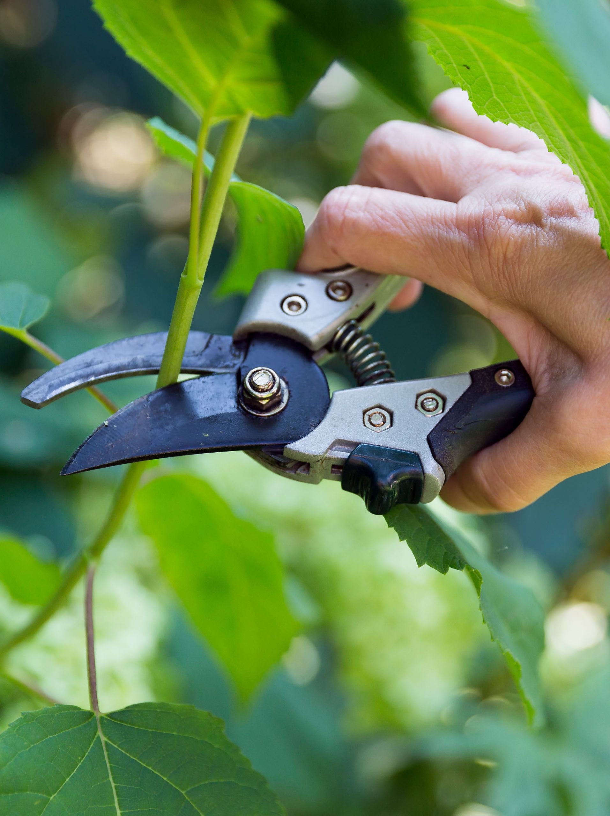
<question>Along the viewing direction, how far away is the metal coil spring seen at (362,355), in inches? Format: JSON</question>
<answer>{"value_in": 15.6}</answer>
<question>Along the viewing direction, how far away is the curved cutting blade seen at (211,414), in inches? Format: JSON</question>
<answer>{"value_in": 14.7}</answer>
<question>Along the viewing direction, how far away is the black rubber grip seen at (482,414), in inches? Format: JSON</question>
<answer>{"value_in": 15.0}</answer>
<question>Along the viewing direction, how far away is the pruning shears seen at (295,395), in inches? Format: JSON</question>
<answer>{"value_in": 15.1}</answer>
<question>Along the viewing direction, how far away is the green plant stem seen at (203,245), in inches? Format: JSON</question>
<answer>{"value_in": 14.0}</answer>
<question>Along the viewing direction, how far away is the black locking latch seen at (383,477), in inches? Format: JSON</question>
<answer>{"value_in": 14.0}</answer>
